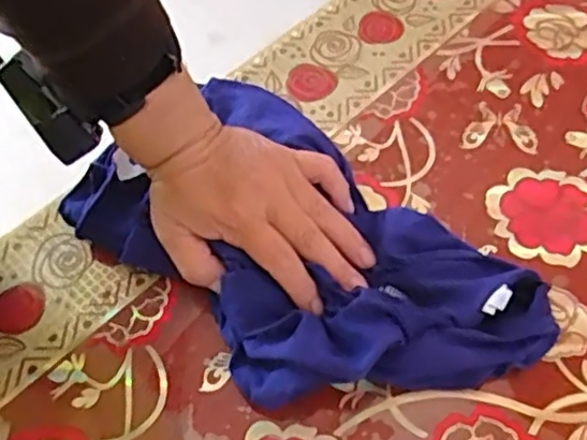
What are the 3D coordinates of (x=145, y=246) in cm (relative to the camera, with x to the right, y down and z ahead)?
(-9.4, 1.7, 43.9)

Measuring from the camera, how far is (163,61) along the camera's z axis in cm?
39.8

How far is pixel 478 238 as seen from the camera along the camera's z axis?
0.449 m

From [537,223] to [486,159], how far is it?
6.2 cm

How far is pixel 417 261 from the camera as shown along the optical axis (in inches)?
16.31

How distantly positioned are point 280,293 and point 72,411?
139 millimetres

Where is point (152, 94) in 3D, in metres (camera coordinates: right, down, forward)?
(-0.081, -0.073, 0.402)

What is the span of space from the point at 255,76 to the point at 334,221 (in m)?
0.165

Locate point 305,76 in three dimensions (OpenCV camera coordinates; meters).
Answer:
(0.009, -0.112, 0.536)

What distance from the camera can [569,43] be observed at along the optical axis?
0.536 metres

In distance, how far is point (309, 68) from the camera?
54.0 cm

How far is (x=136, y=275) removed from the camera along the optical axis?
0.450 meters

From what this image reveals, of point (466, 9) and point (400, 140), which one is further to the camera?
point (466, 9)

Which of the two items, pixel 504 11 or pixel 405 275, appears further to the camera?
pixel 504 11

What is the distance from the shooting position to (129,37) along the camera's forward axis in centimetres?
39.3

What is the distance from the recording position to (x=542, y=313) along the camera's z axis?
0.396 m

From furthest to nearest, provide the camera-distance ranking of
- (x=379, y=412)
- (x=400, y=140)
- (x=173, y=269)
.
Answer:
1. (x=400, y=140)
2. (x=173, y=269)
3. (x=379, y=412)

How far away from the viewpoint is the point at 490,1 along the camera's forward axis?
569mm

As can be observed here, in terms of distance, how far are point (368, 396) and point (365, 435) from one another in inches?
0.89

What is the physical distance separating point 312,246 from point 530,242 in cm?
14.6

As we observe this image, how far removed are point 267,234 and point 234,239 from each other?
2.1cm

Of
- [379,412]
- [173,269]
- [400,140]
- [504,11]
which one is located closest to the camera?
[379,412]
